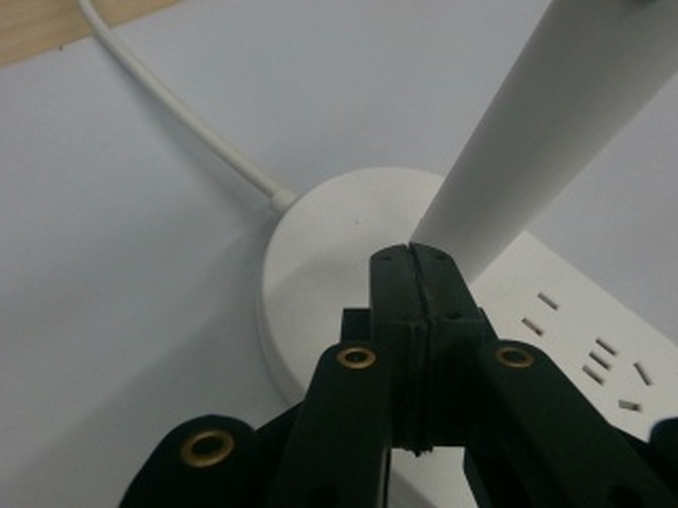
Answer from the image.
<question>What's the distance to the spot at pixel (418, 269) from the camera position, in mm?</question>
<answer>Approximately 92 mm.</answer>
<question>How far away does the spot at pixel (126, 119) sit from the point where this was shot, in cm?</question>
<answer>About 19.8 cm from the camera.</answer>
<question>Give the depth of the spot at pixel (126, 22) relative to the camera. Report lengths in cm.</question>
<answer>Close to 22.8 cm.</answer>
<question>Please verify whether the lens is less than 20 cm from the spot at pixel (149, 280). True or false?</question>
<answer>true</answer>
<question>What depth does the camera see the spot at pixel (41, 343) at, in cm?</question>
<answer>15.0 cm or so.</answer>
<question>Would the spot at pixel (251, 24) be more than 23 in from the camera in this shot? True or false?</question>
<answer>false</answer>
